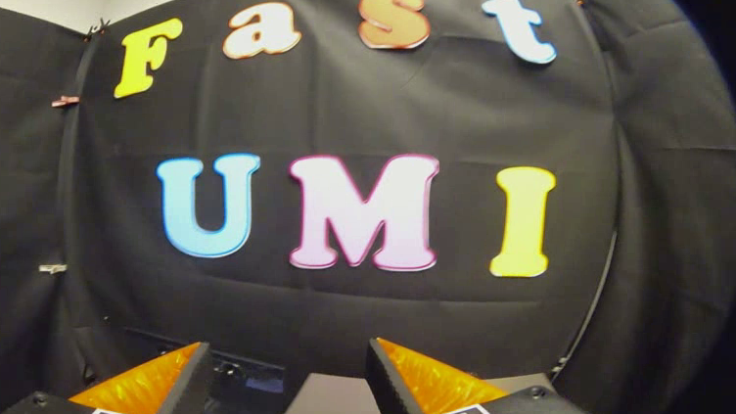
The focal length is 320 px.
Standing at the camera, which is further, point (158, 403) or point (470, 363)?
point (470, 363)

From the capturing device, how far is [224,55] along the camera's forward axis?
0.78 m

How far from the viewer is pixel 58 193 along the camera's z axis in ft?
2.45

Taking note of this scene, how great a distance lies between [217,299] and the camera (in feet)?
2.53

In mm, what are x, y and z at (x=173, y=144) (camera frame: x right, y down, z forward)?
(-549, -216, 786)

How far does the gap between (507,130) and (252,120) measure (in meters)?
0.66

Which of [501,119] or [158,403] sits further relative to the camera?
[501,119]

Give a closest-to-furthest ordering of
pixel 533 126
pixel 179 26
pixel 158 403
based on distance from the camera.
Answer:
pixel 158 403, pixel 533 126, pixel 179 26

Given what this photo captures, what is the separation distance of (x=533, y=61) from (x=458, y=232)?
1.900 feet

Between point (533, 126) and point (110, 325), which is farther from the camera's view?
point (110, 325)

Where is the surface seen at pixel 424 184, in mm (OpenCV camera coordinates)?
(134, -60, 744)

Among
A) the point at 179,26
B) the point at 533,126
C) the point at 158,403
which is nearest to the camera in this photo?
the point at 158,403

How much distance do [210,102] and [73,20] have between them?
3.466 ft

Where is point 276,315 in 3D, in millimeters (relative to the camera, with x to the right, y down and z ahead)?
(-225, 324, 759)

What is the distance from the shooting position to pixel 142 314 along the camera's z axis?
30.86 inches

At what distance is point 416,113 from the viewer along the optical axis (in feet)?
2.45

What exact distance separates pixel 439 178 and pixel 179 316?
2.771ft

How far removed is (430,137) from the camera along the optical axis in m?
0.74

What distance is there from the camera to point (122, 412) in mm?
56

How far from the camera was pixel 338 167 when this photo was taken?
0.76 metres

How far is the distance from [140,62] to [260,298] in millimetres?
995

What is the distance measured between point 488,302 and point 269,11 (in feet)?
3.64

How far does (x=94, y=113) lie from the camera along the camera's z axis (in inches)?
31.77
